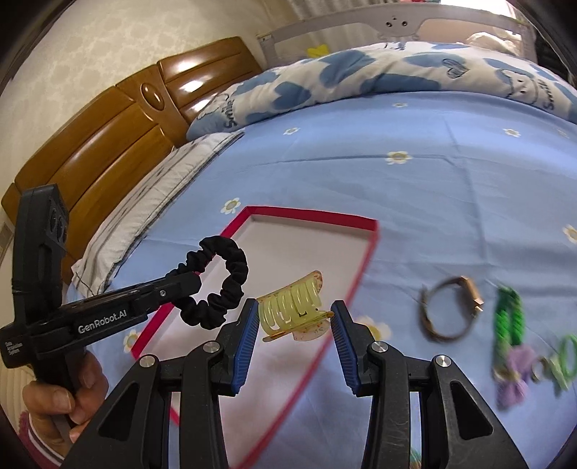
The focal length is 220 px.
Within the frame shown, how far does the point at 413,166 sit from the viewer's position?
0.963ft

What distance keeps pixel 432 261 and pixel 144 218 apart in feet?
2.098

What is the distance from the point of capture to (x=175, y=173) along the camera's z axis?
58.5 centimetres

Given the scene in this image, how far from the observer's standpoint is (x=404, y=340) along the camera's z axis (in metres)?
0.159

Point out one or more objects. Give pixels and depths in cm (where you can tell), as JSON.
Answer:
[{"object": "green ring", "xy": [566, 356]}, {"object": "watch", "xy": [450, 310], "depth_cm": 15.7}, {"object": "purple bow", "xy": [515, 371]}]

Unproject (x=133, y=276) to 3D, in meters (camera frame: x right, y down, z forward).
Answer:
(-0.344, 0.063, 0.384)

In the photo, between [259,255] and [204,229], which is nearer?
[259,255]

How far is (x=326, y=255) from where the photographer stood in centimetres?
25.3

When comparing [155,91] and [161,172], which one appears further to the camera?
[155,91]

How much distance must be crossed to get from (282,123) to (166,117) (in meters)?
0.657

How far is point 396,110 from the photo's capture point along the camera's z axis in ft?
1.483

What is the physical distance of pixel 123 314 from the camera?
0.087 meters

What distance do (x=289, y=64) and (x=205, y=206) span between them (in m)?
1.448

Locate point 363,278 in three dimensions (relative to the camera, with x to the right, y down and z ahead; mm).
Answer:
(71, 31, 215)

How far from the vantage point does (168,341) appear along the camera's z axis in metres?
0.238

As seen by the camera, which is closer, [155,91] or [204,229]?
[204,229]

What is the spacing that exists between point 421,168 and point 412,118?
232 millimetres

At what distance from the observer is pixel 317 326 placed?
0.116 m
